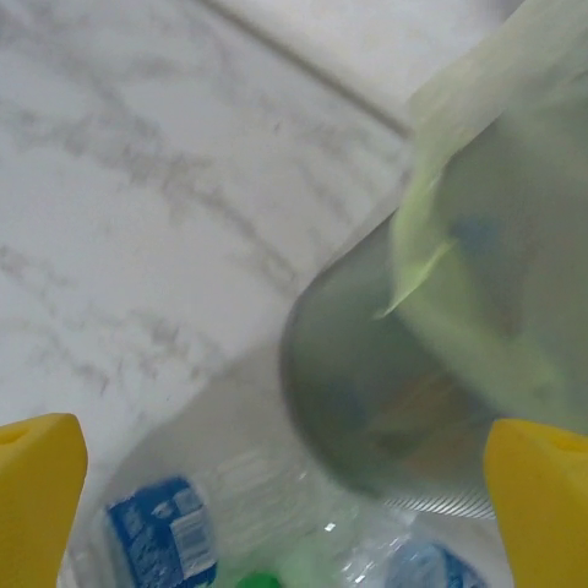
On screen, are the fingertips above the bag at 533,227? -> no
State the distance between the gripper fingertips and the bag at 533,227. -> 11 cm
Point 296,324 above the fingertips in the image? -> yes
